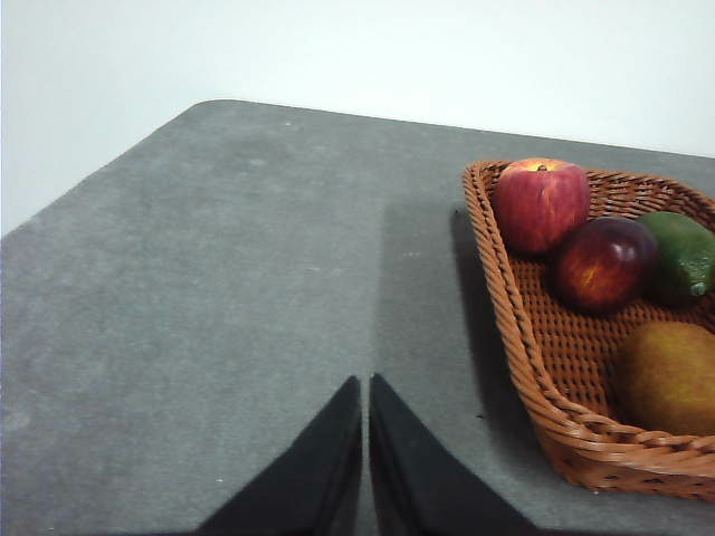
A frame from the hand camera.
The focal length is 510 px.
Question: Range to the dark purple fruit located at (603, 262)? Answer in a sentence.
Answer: In camera coordinates, the dark purple fruit located at (603, 262) has a depth of 31.2 cm.

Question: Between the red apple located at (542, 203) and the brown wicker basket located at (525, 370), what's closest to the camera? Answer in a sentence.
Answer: Measured from the camera, the closer of the red apple located at (542, 203) and the brown wicker basket located at (525, 370) is the brown wicker basket.

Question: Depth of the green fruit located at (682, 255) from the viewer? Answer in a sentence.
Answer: The depth of the green fruit located at (682, 255) is 33.1 cm.

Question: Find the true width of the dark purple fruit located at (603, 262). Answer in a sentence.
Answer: The dark purple fruit located at (603, 262) is roughly 6.7 cm across.

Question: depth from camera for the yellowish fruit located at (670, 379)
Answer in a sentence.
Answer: The yellowish fruit located at (670, 379) lies at roughly 24.1 cm from the camera.

